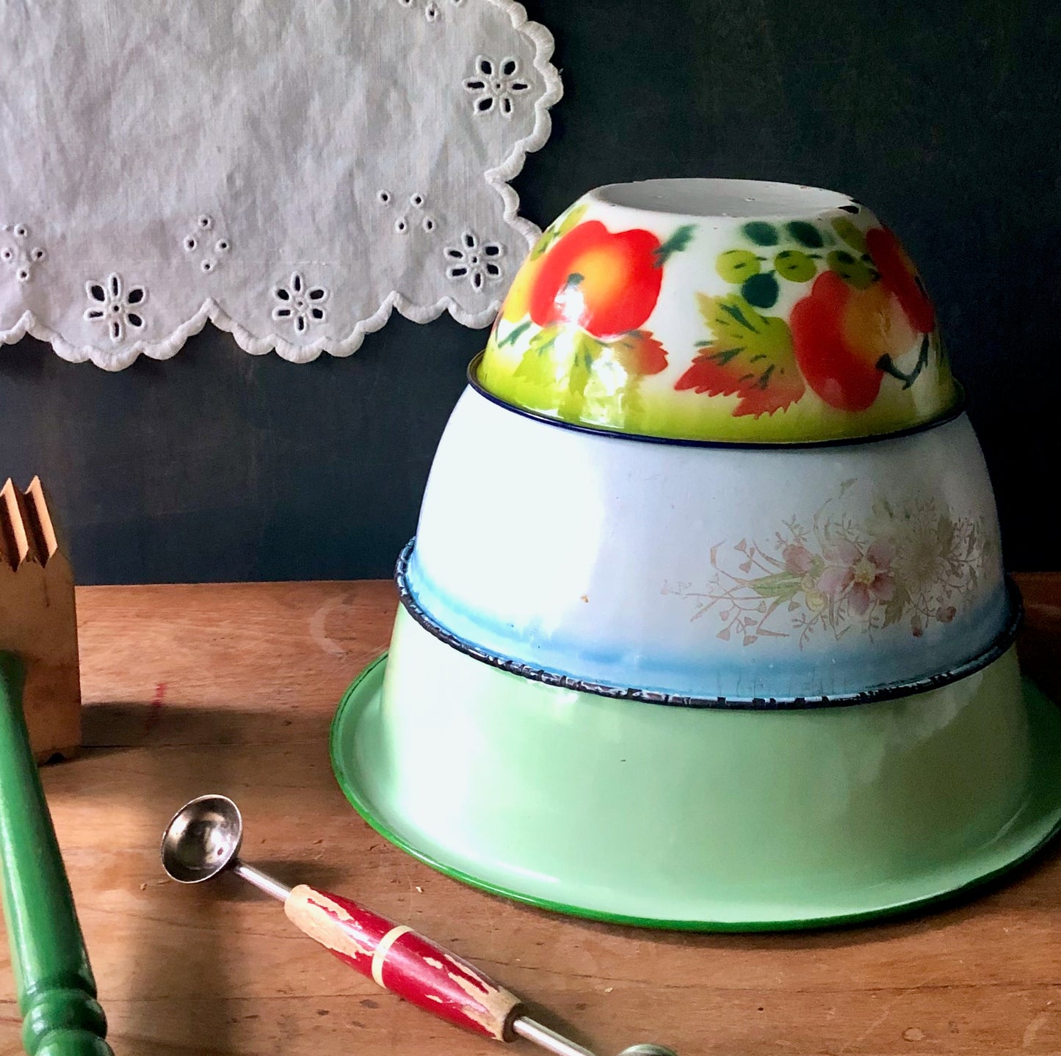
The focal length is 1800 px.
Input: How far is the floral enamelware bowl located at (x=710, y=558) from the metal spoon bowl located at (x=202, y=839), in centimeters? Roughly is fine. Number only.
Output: 19
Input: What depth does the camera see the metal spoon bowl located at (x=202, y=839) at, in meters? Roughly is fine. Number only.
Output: 0.58
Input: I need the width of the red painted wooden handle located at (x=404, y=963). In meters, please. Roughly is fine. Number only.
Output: 0.02
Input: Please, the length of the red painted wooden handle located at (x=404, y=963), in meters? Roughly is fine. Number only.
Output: 0.07
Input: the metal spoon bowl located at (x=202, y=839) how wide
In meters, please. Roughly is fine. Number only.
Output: 0.02
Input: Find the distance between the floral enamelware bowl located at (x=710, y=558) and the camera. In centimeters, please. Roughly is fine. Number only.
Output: 53
